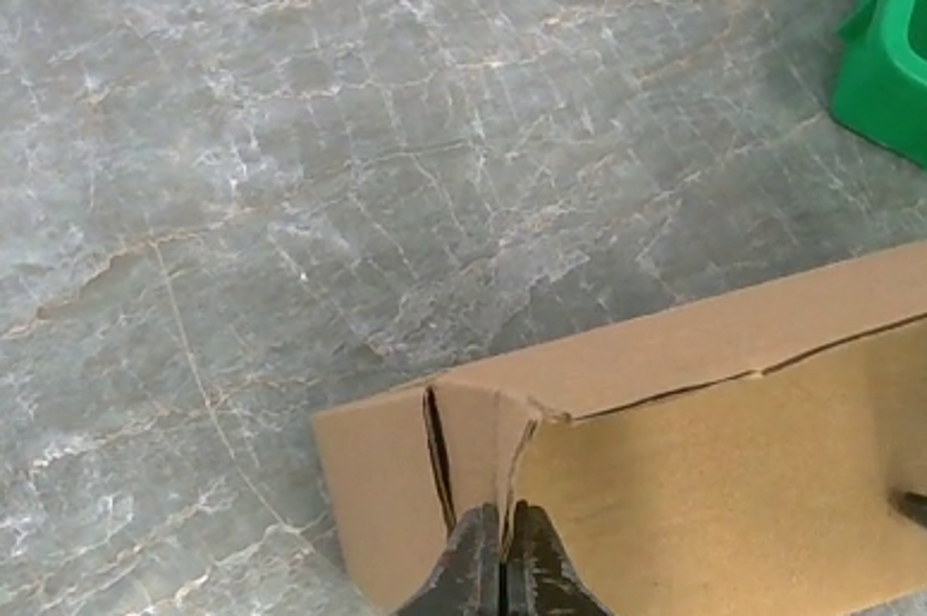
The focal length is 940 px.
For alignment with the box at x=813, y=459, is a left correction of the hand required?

no

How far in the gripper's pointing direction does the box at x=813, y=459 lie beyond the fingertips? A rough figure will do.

0.03 m ahead.

